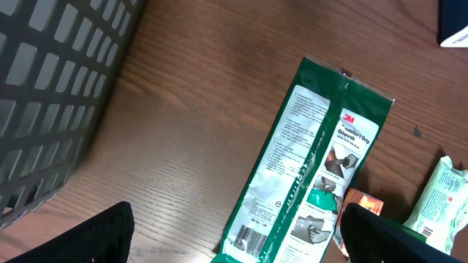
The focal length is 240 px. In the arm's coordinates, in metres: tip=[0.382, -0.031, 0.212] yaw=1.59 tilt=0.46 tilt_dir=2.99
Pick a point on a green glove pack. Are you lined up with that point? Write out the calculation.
Green glove pack: at (333, 112)
Going straight down, the gripper lands at: (221, 156)
Error right in the image: about 0.147 m
Error up in the image: about 0.059 m
Image right, in the arm's axes = (cos(yaw), sin(yaw)) = (cos(1.59), sin(1.59)) = (-0.019, 1.000)
Image up, in the arm's axes = (-sin(yaw), cos(yaw)) = (-1.000, -0.019)
Move = error right * image right + error up * image up = 0.147 * (-0.019, 1.000) + 0.059 * (-1.000, -0.019) = (-0.062, 0.146) m
Target = tip + move = (0.382, -0.031) + (-0.062, 0.146) = (0.320, 0.115) m
Length of the move = sqrt((-0.062)^2 + 0.146^2) = 0.159 m
Lined up (within 0.02 m)? 0.159 >= 0.02, so no
